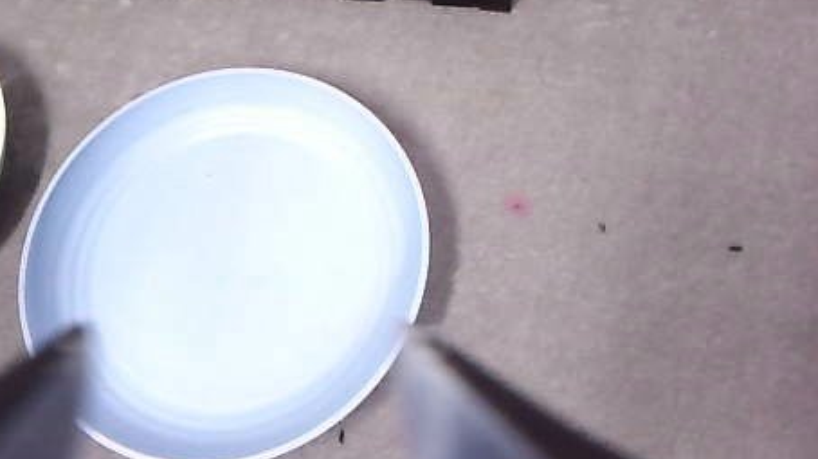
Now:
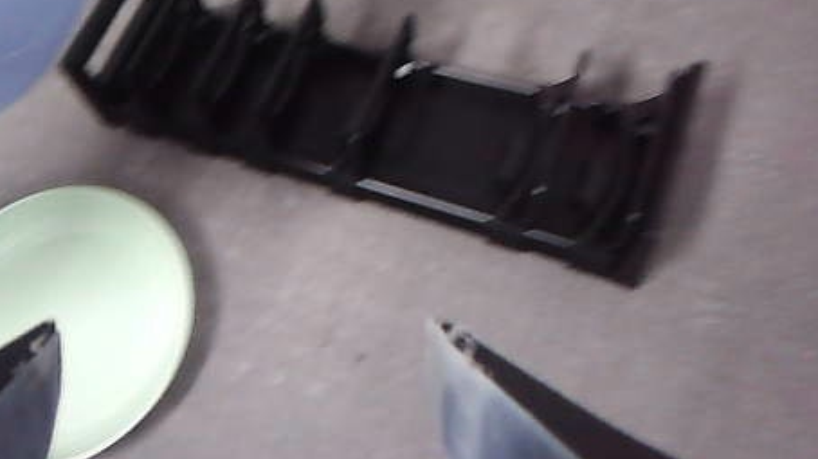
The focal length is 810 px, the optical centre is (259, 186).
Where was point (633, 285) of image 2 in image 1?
[506, 6]
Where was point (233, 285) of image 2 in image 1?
[64, 100]
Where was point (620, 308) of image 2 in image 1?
[494, 33]
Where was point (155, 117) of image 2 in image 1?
out of view
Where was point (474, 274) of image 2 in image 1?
[332, 33]
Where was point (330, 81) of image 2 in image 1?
out of view
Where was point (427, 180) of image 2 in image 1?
out of view
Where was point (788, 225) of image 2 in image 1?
out of view
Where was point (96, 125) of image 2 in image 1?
out of view
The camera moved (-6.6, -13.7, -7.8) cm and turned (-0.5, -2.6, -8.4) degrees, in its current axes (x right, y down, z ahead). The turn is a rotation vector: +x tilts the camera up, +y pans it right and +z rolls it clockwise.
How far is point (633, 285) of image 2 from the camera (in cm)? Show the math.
Match in image 1: (506, 6)
Lens distortion: small
Without the rotation = (506, 6) rotated by (0.5, 2.6, 8.4) degrees = (572, 37)
Parallax in y = 37 − 285 = -248 px
Pixels from centre = 37 − 186 = -149 px
Depth = (focal length × move down − pixels from centre × move ahead) ÷ parallax = (810 × (-13.7) − (-149) × (-7.8)) ÷ (-248) = (-11097 − 1162.2) ÷ (-248) = -12259.2 ÷ (-248) = 49.4 cm
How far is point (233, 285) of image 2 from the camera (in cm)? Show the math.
Match in image 1: (64, 100)
Lens distortion: small
Without the rotation = (64, 100) rotated by (0.5, 2.6, 8.4) degrees = (117, 69)
Parallax in y = 69 − 285 = -216 px
Pixels from centre = 69 − 186 = -117 px
Depth = (focal length × move down − pixels from centre × move ahead) ÷ parallax = (810 × (-13.7) − (-117) × (-7.8)) ÷ (-216) = (-11097 − 912.6) ÷ (-216) = -12009.6 ÷ (-216) = 55.6 cm
